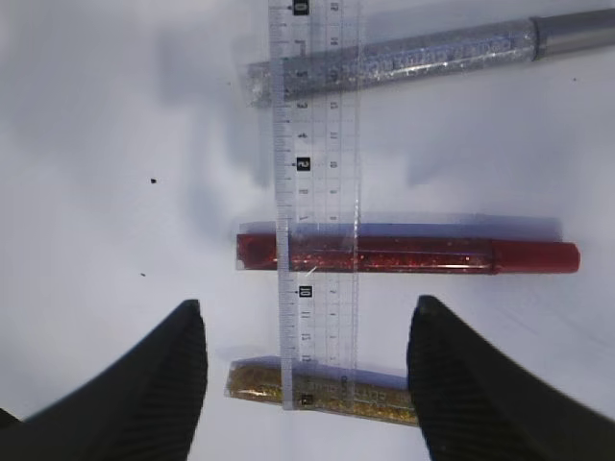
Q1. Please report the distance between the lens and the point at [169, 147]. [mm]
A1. 180 mm

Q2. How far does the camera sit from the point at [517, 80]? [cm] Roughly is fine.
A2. 17 cm

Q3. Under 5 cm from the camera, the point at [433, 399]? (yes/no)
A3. no

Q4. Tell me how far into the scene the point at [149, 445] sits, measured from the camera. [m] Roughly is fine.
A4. 0.08 m

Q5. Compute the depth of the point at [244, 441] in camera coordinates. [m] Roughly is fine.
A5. 0.23 m

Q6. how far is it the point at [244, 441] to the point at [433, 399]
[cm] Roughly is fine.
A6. 15 cm

